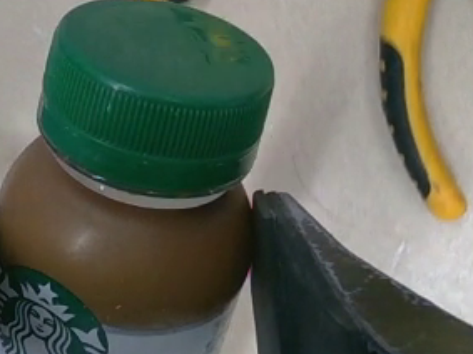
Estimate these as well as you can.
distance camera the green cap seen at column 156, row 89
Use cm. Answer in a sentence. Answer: The green cap seen at column 156, row 89 lies at roughly 10.7 centimeters from the camera.
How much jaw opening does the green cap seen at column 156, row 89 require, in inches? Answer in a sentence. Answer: Side to side, the width of the green cap seen at column 156, row 89 is about 1.4 inches.
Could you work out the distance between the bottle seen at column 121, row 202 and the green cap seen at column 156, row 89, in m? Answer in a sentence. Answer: The bottle seen at column 121, row 202 and the green cap seen at column 156, row 89 are 0.021 meters apart.
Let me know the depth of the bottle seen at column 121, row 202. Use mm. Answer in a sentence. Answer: The camera sees the bottle seen at column 121, row 202 at a depth of 116 millimeters.
